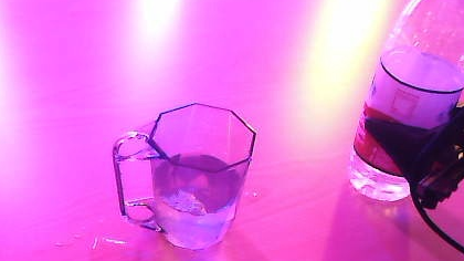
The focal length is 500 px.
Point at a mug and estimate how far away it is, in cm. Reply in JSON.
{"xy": [197, 147], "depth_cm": 42.0}
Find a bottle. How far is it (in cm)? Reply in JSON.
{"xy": [423, 72], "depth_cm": 39.2}
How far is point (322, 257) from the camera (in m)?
0.439
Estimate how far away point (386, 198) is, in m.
0.486
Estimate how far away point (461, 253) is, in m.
0.458
